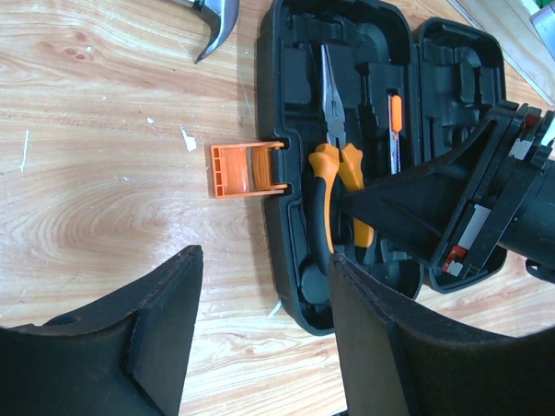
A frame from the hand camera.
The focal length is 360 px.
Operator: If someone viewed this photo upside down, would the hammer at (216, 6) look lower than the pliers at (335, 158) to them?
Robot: yes
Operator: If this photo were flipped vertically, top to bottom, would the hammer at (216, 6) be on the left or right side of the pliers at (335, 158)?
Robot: left
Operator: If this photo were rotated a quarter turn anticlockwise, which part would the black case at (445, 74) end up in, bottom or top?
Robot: top
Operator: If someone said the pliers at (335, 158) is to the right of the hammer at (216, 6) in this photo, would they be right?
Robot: yes
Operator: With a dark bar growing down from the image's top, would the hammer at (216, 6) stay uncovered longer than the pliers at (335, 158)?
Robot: no
